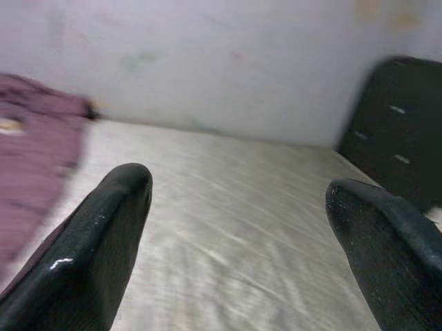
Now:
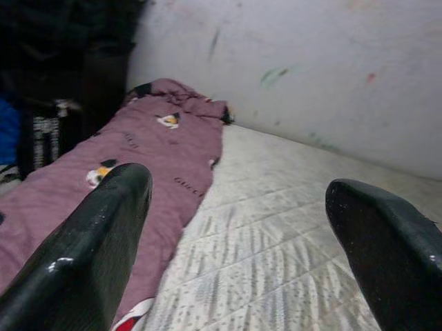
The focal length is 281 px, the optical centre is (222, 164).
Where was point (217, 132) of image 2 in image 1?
[78, 131]
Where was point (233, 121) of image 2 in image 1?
[99, 116]
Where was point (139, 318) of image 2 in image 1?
out of view
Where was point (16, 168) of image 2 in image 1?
out of view
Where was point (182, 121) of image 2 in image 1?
[29, 124]
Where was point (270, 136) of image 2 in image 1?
[147, 128]
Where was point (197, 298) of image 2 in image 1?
out of view
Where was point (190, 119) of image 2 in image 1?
[40, 121]
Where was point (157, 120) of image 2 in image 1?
out of view
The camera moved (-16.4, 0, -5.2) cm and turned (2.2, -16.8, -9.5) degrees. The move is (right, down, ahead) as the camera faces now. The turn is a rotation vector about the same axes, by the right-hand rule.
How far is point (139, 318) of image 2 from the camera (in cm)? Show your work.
Same point in image 1: out of view, so can't triangulate
Estimated depth ≈ 43.7 cm
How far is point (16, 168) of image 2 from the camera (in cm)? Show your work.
Same point in image 1: out of view, so can't triangulate
Estimated depth ≈ 120.6 cm
